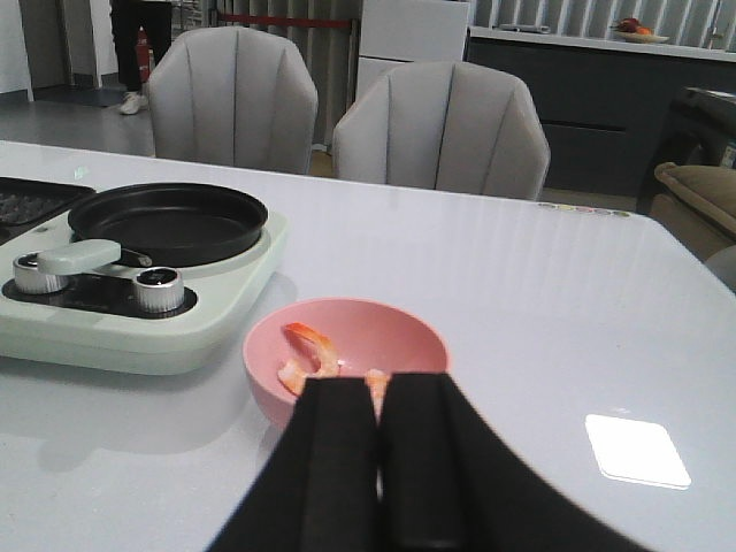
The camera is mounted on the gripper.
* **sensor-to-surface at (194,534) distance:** 300 mm
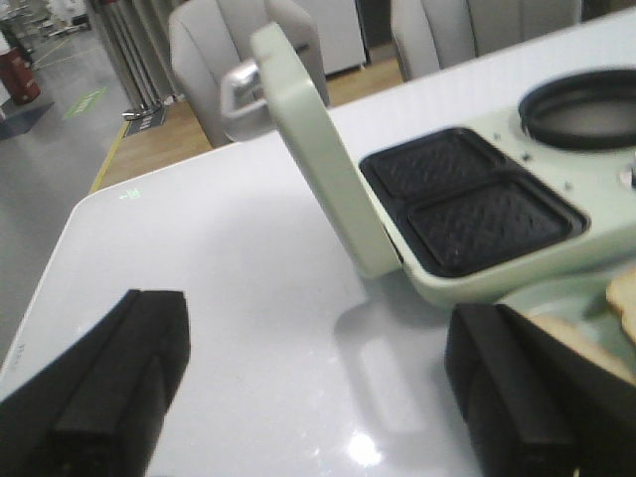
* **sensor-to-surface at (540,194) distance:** 427 mm
